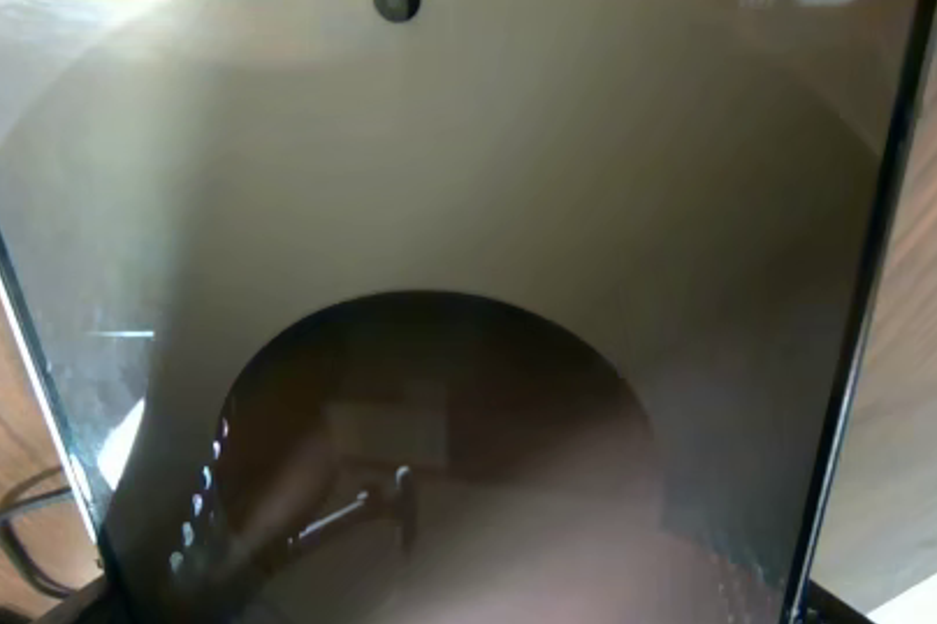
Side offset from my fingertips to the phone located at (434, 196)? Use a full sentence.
Taken left-right from the claw, the phone located at (434, 196) is located 0.1 in to the left.

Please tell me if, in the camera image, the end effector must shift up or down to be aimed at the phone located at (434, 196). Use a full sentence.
For the fingers to point right at the phone located at (434, 196), the wrist-cam view says move up.

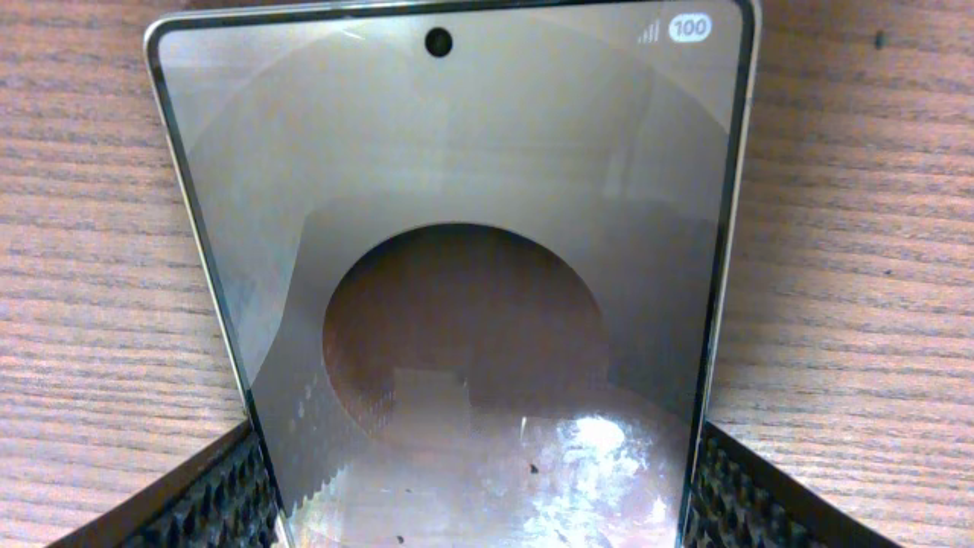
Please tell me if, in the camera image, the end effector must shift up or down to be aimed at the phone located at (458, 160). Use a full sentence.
For the fingers to point right at the phone located at (458, 160), the wrist-cam view says move up.

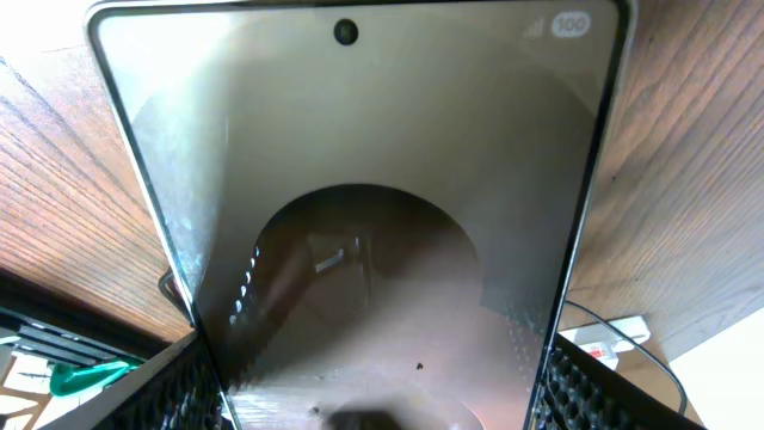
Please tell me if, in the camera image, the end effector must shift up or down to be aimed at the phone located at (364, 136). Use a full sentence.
For the fingers to point right at the phone located at (364, 136), the wrist-cam view says move up.

